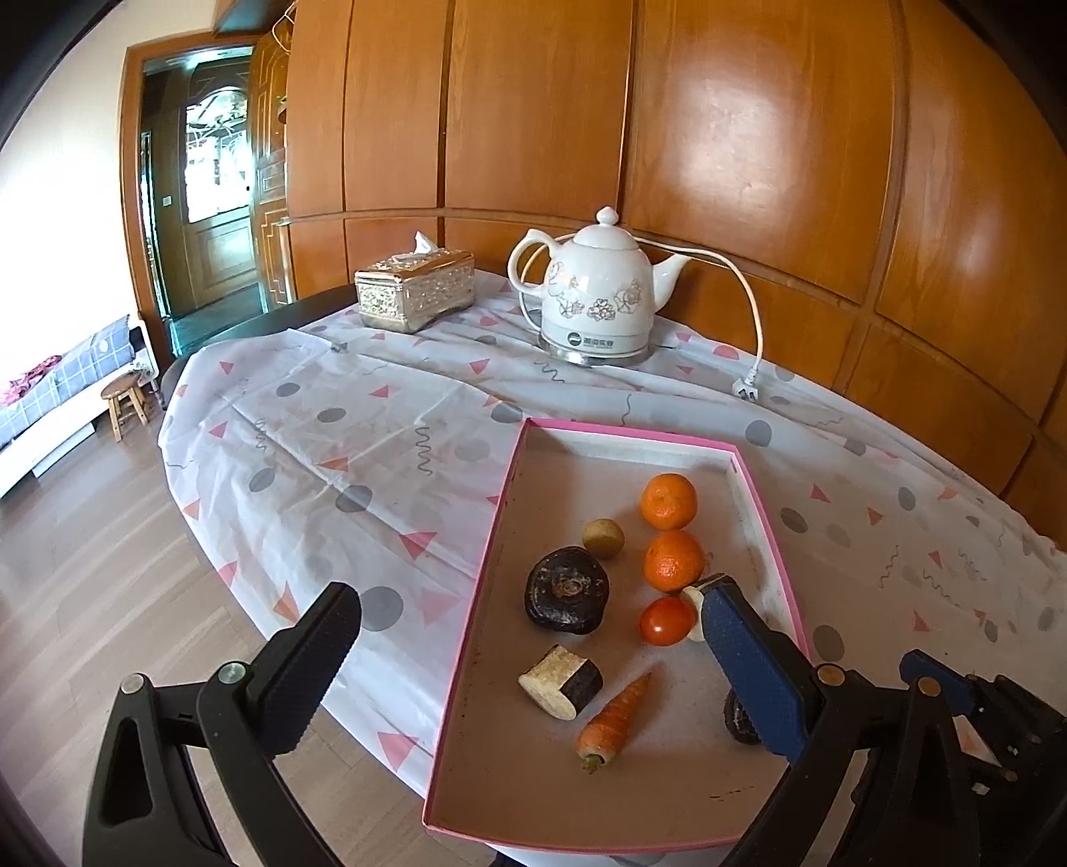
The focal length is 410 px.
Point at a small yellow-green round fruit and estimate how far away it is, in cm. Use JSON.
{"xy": [602, 537], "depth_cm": 25.0}
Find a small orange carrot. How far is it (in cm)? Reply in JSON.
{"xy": [614, 714], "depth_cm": 16.5}
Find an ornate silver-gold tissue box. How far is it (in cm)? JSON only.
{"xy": [414, 296], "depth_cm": 53.8}
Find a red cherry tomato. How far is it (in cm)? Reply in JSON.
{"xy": [667, 621], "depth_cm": 19.9}
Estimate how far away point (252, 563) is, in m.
0.25
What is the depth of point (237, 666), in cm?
6.2
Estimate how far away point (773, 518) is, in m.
0.30
